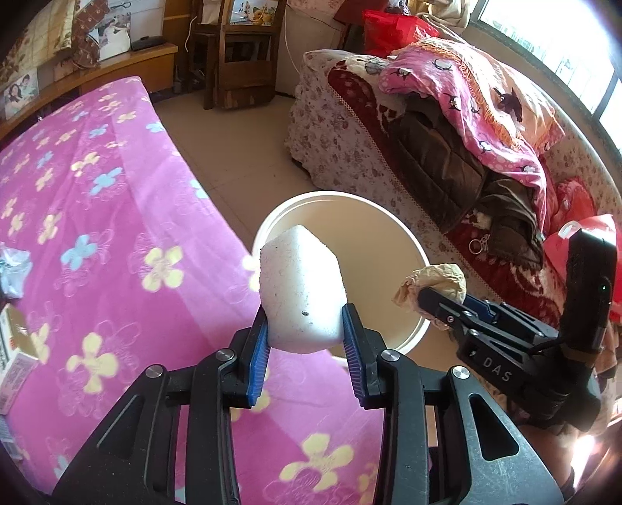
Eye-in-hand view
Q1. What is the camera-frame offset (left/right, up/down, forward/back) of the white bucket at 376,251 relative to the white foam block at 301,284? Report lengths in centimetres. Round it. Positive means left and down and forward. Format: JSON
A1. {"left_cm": -13, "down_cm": -2, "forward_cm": 32}

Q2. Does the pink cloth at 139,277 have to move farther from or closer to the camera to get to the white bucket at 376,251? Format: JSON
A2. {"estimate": "farther"}

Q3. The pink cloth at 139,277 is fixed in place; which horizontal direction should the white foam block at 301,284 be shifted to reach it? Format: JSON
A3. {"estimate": "left"}

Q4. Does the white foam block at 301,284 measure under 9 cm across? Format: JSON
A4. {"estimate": true}

